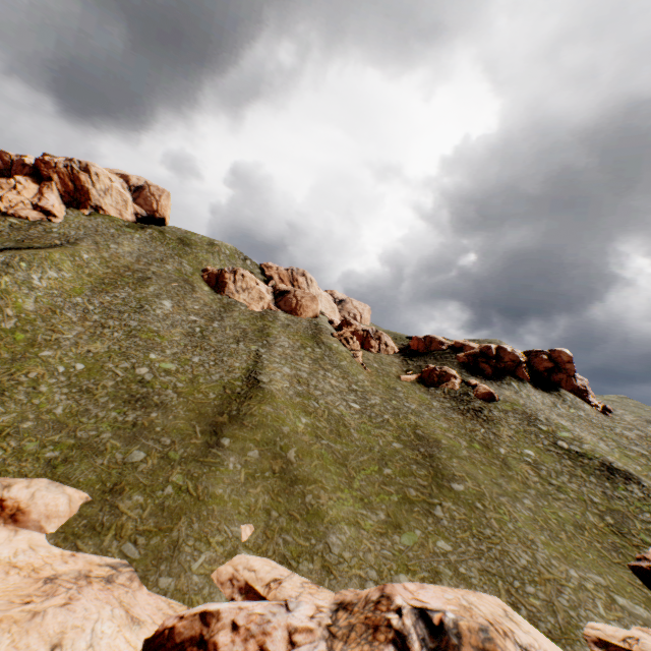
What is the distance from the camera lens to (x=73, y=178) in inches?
2677

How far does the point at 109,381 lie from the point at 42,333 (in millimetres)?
10482

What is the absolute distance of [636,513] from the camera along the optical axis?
101 feet

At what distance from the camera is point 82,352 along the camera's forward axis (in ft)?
116

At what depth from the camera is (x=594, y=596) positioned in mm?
21344

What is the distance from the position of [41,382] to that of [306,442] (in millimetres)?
24823

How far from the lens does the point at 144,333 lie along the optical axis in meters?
42.2

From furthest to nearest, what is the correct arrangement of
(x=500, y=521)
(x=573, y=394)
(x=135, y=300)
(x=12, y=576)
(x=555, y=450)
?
(x=573, y=394) → (x=135, y=300) → (x=555, y=450) → (x=500, y=521) → (x=12, y=576)

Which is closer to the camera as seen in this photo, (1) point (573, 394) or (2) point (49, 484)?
(2) point (49, 484)

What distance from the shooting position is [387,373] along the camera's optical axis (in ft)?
177

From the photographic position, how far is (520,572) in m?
21.7

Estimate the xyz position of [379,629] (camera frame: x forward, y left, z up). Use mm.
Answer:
(12172, -2035, -11354)

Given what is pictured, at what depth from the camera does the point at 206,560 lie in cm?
1852

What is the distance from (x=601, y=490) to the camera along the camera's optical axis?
33125mm

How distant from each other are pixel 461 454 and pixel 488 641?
80.3 ft

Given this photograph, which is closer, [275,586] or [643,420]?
[275,586]

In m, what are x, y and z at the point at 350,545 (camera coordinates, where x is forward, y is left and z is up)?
(21.42, -1.64, -14.49)

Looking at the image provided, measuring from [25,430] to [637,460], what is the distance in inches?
2514

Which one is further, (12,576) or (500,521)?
(500,521)

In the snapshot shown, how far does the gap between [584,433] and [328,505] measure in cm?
4024

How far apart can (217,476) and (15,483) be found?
11399 mm

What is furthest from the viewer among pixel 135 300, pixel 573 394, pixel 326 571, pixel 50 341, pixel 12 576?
pixel 573 394

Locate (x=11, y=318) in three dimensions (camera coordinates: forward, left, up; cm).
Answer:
(3400, 3278, 69)
